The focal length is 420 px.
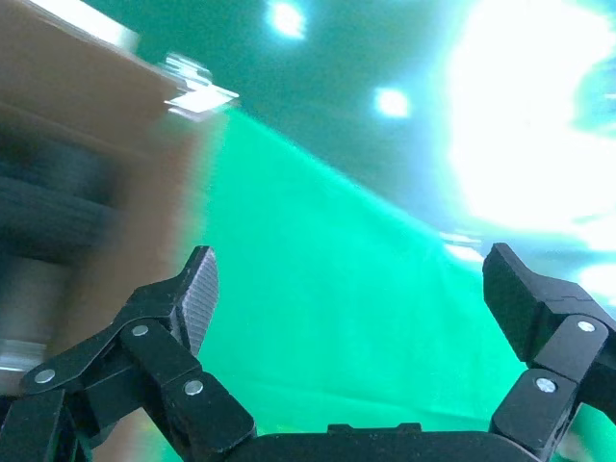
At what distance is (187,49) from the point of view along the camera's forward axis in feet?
1.467

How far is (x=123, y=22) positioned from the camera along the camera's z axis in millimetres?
412

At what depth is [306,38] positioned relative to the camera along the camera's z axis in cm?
53.5

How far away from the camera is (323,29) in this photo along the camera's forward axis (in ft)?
1.807
